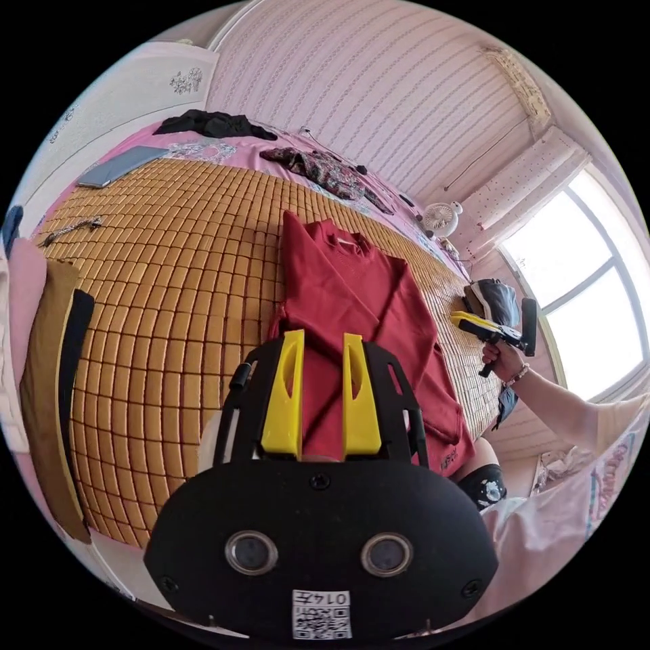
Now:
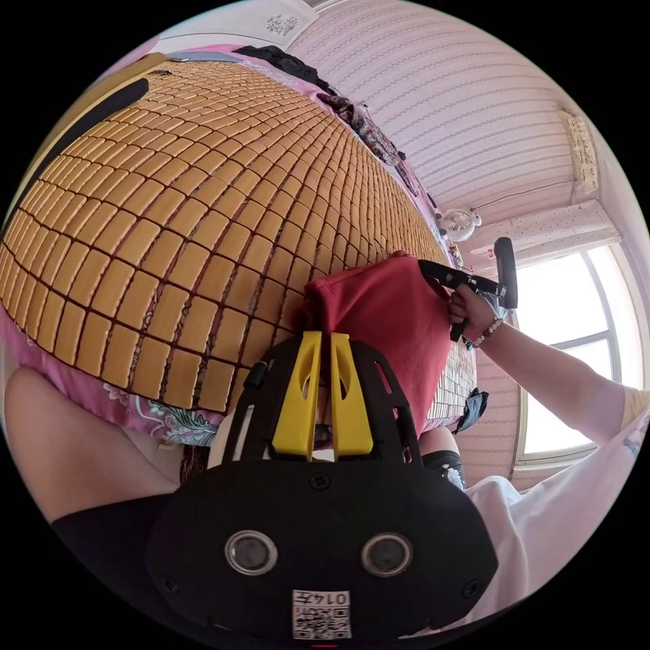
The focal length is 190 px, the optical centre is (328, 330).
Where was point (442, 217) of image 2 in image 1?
[423, 216]
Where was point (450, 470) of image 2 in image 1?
[488, 484]
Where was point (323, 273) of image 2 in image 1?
hidden
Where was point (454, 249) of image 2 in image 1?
[446, 243]
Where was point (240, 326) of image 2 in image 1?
hidden
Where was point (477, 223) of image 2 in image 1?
[459, 211]
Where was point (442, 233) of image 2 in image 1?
[430, 236]
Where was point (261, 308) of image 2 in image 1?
hidden
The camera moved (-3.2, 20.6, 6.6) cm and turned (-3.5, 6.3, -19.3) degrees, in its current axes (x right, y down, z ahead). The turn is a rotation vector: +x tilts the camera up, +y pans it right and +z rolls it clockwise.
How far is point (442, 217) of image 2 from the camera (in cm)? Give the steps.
Same point in image 1: (423, 216)
Lens distortion: too large to triangulate
Depth by eye: about 111.3 cm
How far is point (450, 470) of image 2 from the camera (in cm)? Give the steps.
Same point in image 1: (488, 484)
Lens distortion: too large to triangulate
Depth by eye: about 33.3 cm
